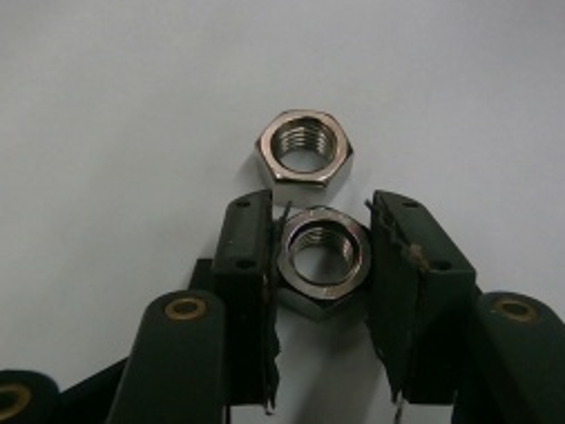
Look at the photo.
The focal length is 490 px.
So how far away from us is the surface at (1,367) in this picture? Maybe 4.1 in.
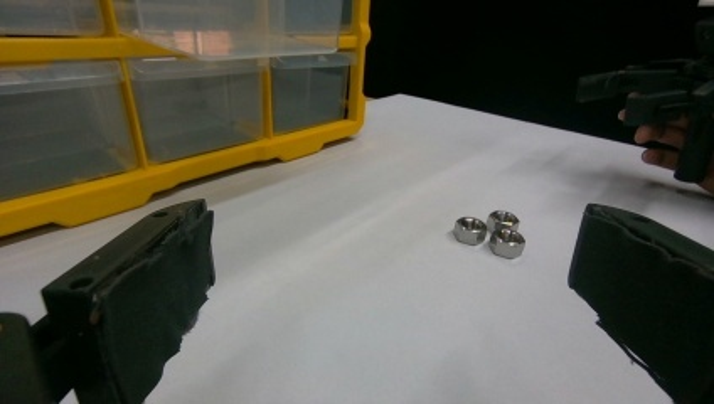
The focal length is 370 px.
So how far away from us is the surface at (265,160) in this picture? Maybe 15.1 in.
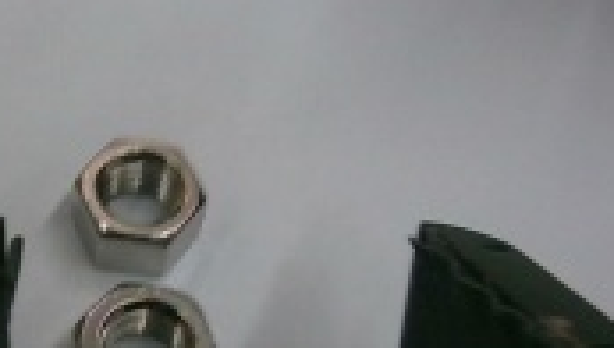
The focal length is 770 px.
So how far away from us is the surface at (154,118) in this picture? Maybe 6.1 in.
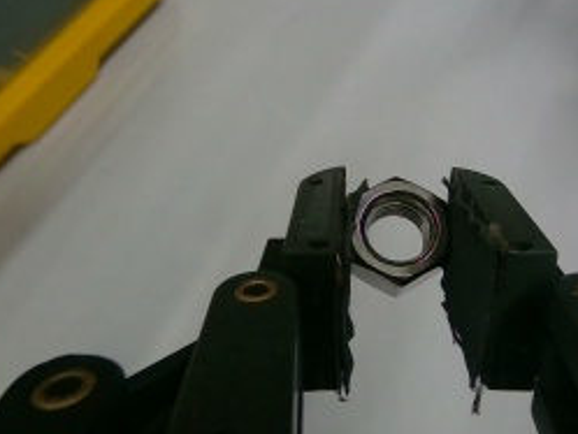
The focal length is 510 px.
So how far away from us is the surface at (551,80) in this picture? Maybe 10.0 in.
